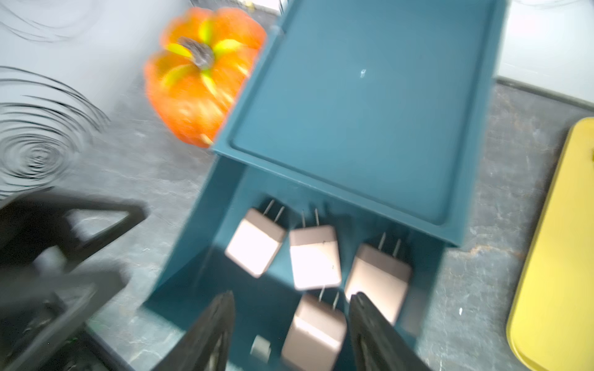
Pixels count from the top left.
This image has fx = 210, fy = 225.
As seen in the picture, which way should the gripper move horizontally to close the gap between itself and the drawer at column 201, row 273?
left
Given a maximum fingertip travel of 15cm, is the orange pumpkin at column 196, row 74 out of reach of the gripper? Yes or no?
yes
In this photo, which way must the orange pumpkin at column 196, row 74 travel vertically to reach the drawer at column 201, row 273: up or down?
down
